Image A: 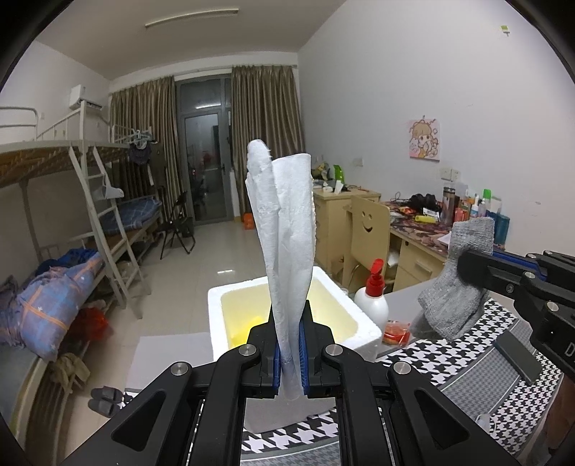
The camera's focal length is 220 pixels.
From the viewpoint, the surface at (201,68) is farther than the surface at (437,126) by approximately 1.455 metres.
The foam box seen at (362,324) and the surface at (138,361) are 0.433 metres apart.
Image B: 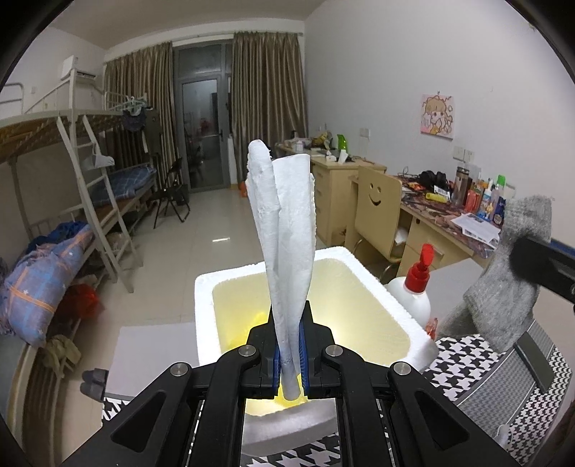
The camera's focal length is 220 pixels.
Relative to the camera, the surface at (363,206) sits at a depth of 1.196 metres.
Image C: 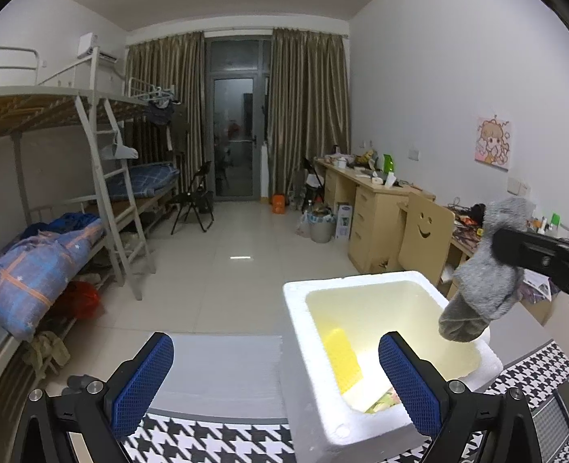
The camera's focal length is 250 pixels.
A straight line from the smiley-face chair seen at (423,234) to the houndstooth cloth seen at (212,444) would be 1.180 metres long.
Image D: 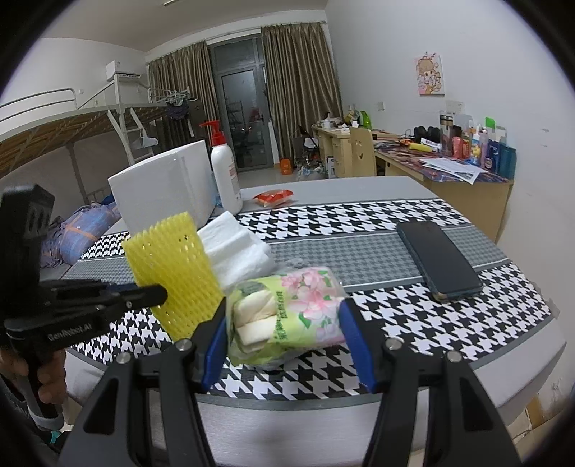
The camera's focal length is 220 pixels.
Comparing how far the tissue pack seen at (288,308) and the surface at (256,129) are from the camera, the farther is the surface at (256,129).
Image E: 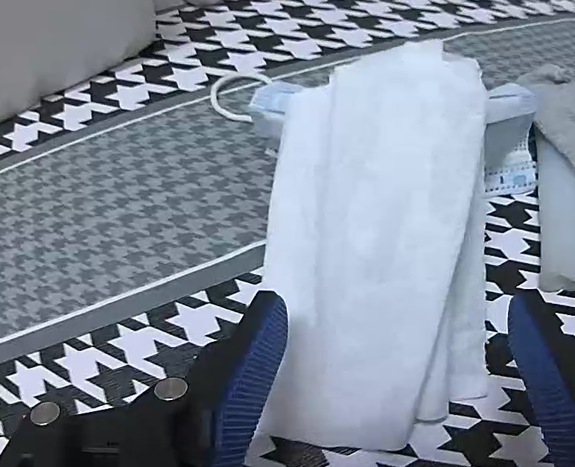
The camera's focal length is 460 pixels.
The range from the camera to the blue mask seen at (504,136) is 0.165 metres.
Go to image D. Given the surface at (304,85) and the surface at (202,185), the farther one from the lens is the surface at (304,85).
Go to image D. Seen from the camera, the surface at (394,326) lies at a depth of 0.184 metres.
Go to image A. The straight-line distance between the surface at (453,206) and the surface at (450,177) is 0.257 metres.
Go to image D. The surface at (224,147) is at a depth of 0.382 metres.
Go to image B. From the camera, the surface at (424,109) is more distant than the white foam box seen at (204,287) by 0.894 metres.
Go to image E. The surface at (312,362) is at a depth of 0.134 metres.
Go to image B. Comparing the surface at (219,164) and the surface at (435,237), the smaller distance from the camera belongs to the surface at (435,237).
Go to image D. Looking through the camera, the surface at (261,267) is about 0.207 metres away.
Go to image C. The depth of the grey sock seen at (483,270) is 0.106 metres.
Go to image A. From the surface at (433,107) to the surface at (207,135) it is 3.324 metres.
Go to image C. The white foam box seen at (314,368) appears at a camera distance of 0.155 metres.
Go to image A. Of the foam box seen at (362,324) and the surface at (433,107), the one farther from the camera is the surface at (433,107).
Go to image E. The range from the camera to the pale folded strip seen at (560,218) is 0.159 metres.
